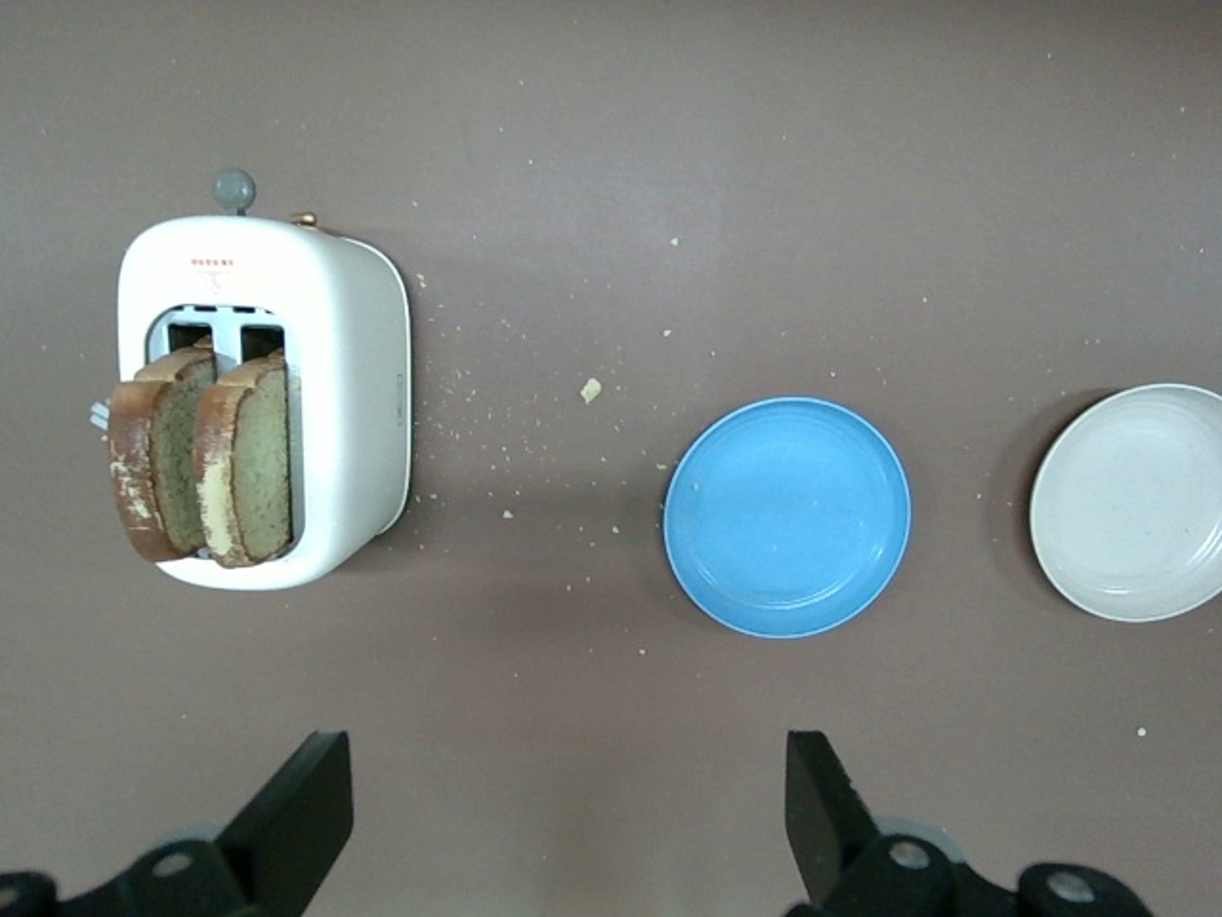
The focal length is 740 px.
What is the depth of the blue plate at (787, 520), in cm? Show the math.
Real span ≈ 19.7 cm
Opposite edges: (665, 517), (909, 517)
Span in pixels = 909 - 665 = 244 px
Depth = focal length * real span / span in pixels = 740 * 19.7 / 244 = 59.7 cm
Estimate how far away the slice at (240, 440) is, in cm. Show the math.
Real span ≈ 10.5 cm
Opposite edges: (238, 367), (246, 566)
Span in pixels = sqrt((246 - 238)^2 + (566 - 367)^2) = 199 px
Depth = focal length * real span / span in pixels = 740 * 10.5 / 199 = 39.0 cm
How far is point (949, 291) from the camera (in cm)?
58.3
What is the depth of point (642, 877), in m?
0.674
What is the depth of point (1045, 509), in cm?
60.5
